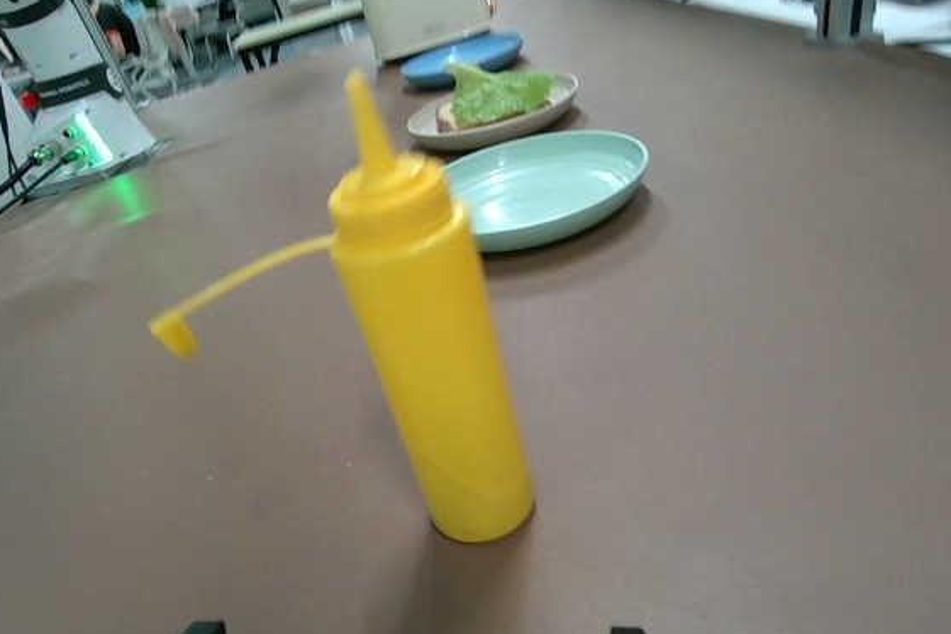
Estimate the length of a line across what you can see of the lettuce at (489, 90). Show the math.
Physical span ~ 10.8 cm
Edge pixels: (454, 96), (551, 80)
Span in the image = sqrt((551 - 454)**2 + (96 - 80)**2) = 98 px
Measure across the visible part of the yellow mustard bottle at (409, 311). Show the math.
Physical span ~ 4.4 cm
Edge pixels: (361, 330), (483, 283)
Span in the image = sqrt((483 - 361)**2 + (330 - 283)**2) = 131 px
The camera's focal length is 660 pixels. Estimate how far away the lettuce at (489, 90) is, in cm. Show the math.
Depth = focal length * physical span / span in the image = 660 * 10.8 / 98 = 72.7 cm
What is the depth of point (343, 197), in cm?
19.8
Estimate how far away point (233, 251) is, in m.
0.636
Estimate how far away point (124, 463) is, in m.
0.390
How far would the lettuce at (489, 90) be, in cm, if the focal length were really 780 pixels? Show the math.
Depth = focal length * physical span / span in the image = 780 * 10.8 / 98 = 86.0 cm
